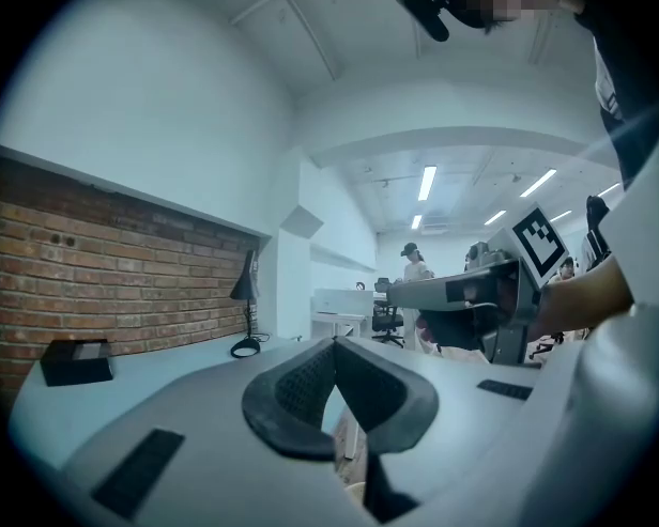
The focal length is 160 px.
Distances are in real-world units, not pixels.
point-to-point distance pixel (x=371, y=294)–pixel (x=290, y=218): 3.3 ft
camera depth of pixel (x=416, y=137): 3.1 ft
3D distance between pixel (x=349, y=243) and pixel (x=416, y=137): 6.6 ft
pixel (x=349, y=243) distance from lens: 9.3 ft
